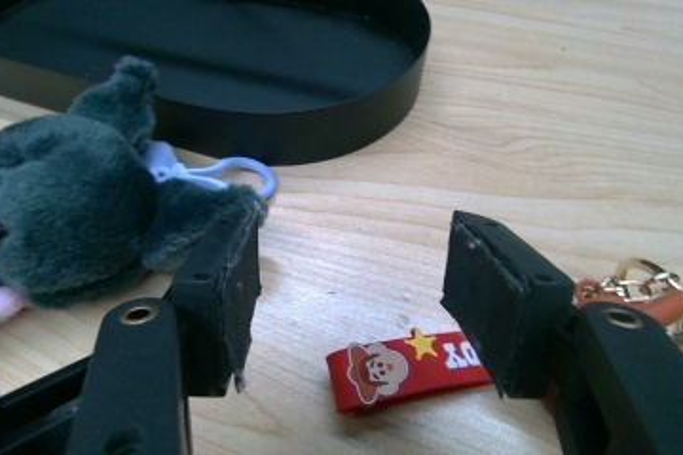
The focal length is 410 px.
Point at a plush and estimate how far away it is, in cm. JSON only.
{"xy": [54, 222], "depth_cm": 12.0}
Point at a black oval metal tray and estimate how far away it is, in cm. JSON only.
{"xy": [291, 74], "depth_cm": 23.0}
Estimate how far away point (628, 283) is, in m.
0.12
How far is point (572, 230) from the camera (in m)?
0.16
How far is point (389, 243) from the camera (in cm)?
16.2
